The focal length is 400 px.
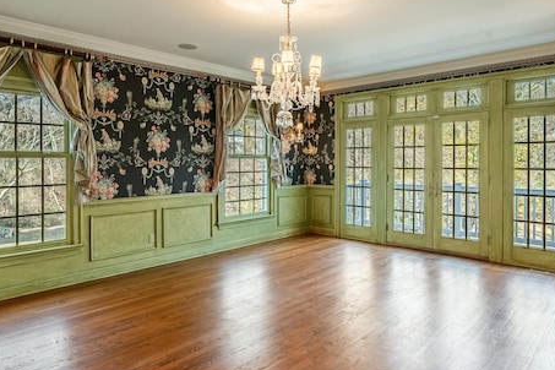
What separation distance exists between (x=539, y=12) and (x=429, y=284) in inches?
120

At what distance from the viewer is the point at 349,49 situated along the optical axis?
5160 millimetres

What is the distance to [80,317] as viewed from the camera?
3764 millimetres

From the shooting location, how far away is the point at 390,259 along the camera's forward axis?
571cm

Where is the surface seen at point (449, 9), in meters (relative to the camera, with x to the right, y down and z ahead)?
(1.65, -1.69, 3.73)

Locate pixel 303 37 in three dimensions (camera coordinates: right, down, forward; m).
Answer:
(0.30, -1.73, 4.61)

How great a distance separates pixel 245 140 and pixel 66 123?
2.77m

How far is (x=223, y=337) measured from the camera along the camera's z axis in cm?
329

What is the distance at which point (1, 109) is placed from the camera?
4307mm

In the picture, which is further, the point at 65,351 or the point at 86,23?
the point at 86,23

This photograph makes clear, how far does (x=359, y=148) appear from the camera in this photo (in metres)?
7.02

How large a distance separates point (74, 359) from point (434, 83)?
5.61m

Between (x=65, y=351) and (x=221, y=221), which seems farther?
(x=221, y=221)

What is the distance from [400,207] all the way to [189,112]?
3.65 metres

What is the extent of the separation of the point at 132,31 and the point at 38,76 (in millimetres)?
1109

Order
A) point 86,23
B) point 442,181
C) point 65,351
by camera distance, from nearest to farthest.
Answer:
point 65,351
point 86,23
point 442,181

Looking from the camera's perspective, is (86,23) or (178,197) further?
(178,197)

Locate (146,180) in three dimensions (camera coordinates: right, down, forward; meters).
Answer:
(-1.76, -0.07, 5.46)

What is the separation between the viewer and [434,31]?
4.39 metres

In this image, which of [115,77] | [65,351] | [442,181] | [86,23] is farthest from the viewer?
[442,181]

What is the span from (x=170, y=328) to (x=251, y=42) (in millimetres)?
3313

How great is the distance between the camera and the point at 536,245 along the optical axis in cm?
519

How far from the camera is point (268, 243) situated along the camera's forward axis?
6863 millimetres
